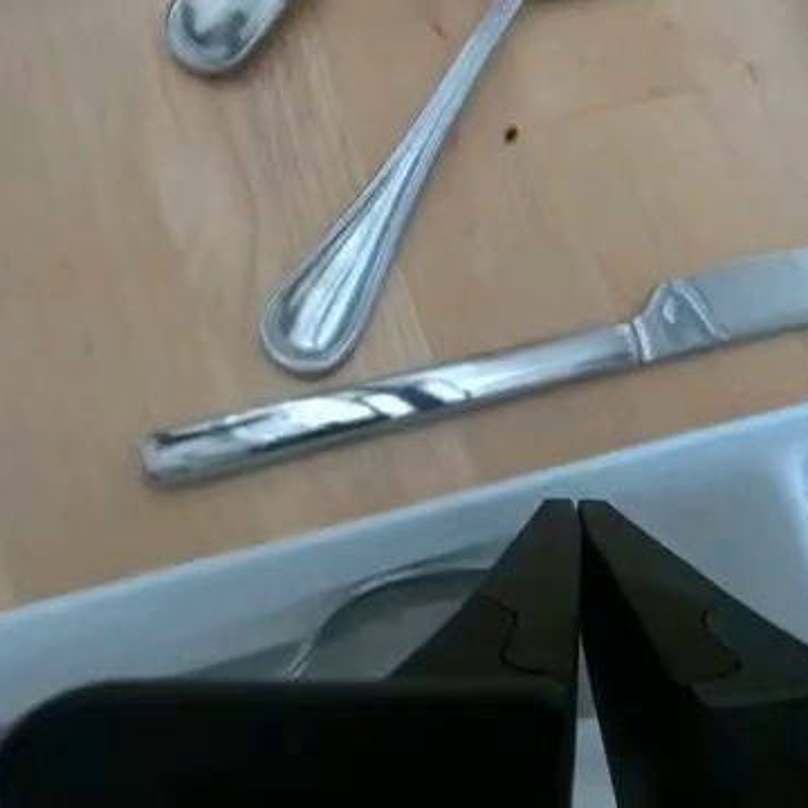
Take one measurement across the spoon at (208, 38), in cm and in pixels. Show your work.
True span ≈ 2.2 cm
Endpoints: (164, 38), (263, 38)
Span in the image = 263 - 164 = 99 px
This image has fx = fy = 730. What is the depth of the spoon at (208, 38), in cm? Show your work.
Distance = focal length · true span / span in the image = 730 · 2.2 / 99 = 16.2 cm
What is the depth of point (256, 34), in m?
0.171
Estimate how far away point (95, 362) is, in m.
0.149
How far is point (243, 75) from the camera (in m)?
0.170
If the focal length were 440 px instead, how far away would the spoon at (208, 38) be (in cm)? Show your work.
Distance = focal length · true span / span in the image = 440 · 2.2 / 99 = 9.8 cm
